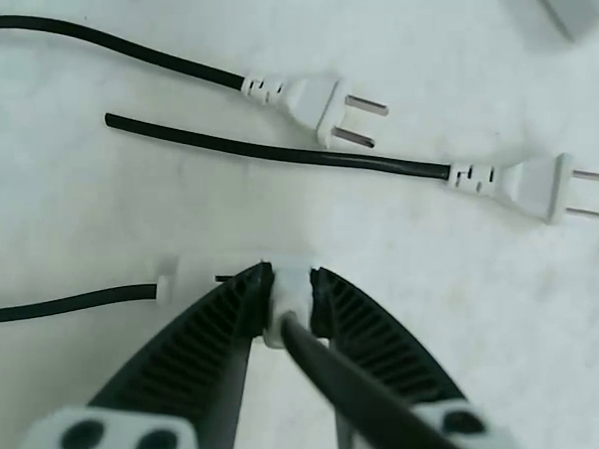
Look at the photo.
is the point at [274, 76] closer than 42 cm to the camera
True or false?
true
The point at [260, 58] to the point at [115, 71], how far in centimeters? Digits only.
5.5
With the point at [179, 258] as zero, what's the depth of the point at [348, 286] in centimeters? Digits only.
-4.2
